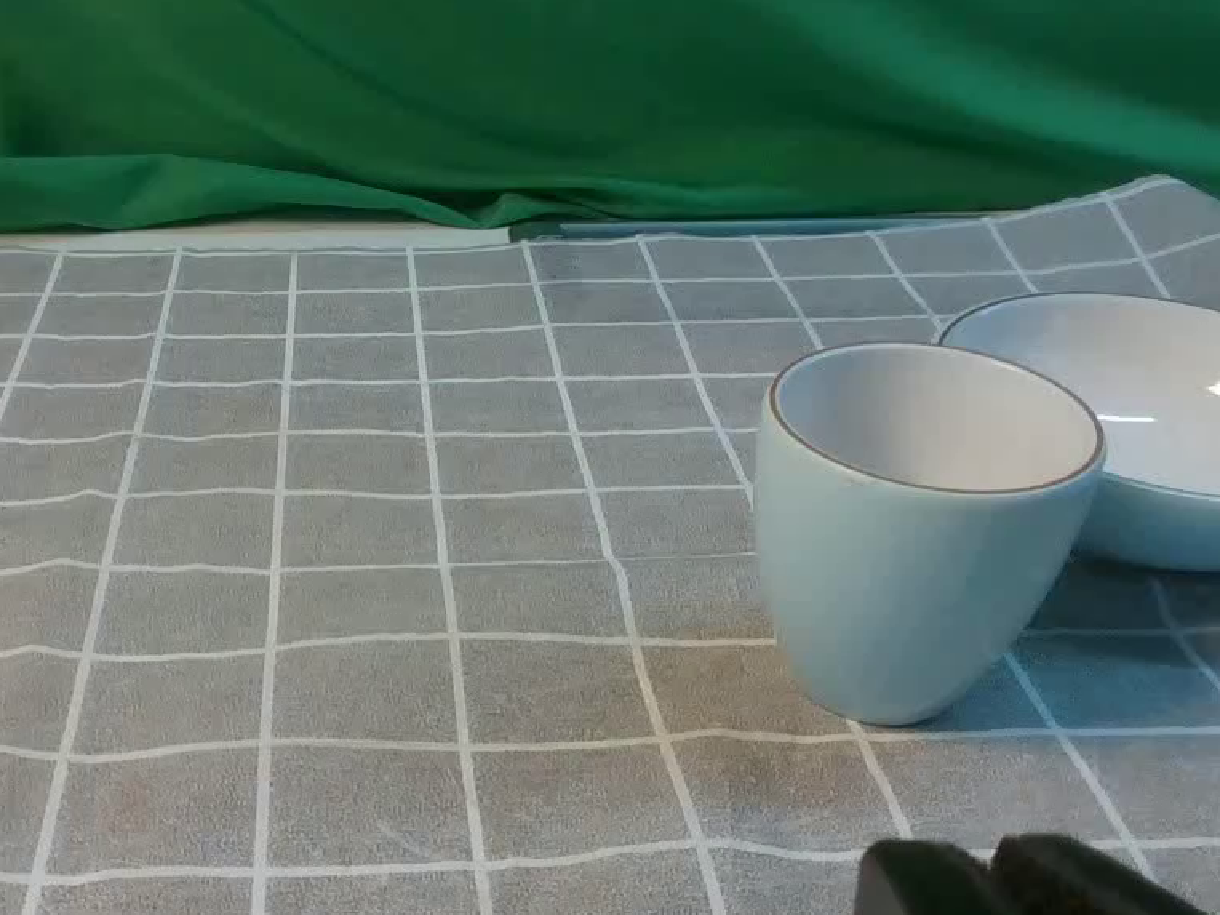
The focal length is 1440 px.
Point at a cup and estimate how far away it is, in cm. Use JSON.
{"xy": [915, 533], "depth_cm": 30.9}
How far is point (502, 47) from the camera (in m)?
0.590
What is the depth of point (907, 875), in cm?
10.8
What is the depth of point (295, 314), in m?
0.558
